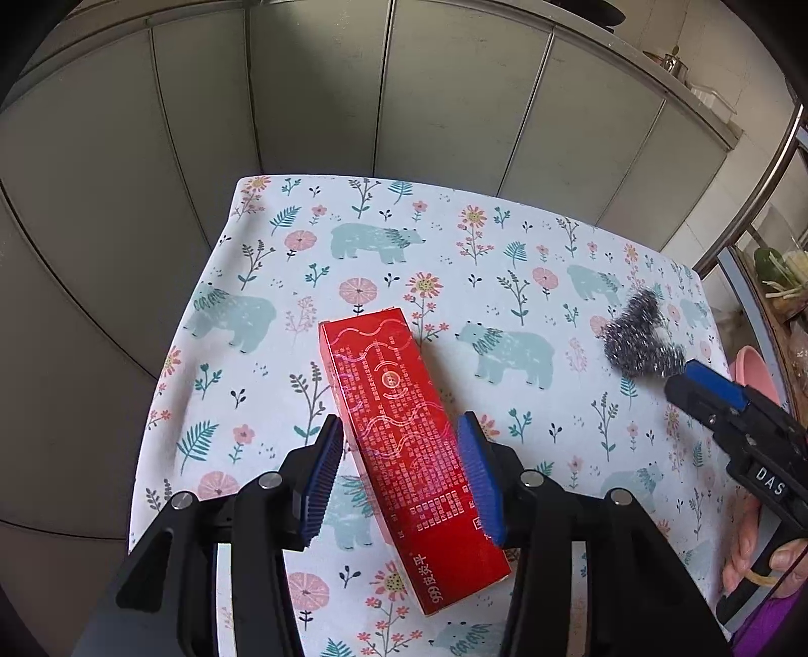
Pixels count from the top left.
Question: Estimate the real-world distance between the red box at (404, 445) and the bench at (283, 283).
Options: 26 cm | 13 cm | 54 cm | 113 cm
Answer: 13 cm

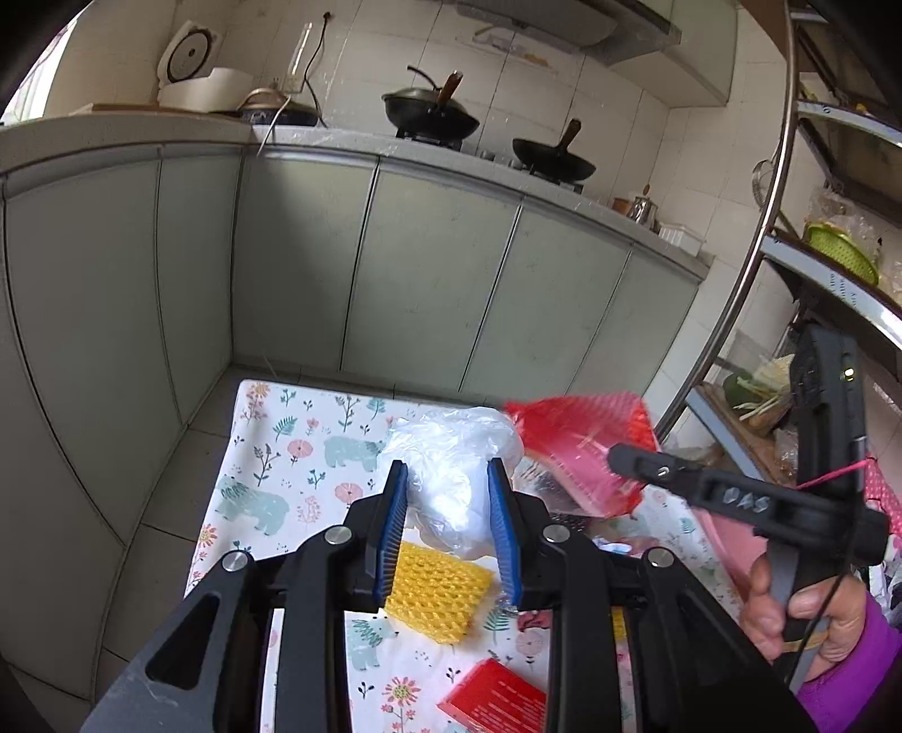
Question: Estimate the real-world distance between the table stand grey-green cabinet doors at (428, 264) and the flower-and-bear tablecloth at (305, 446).
Options: 74 cm | 154 cm
Answer: 74 cm

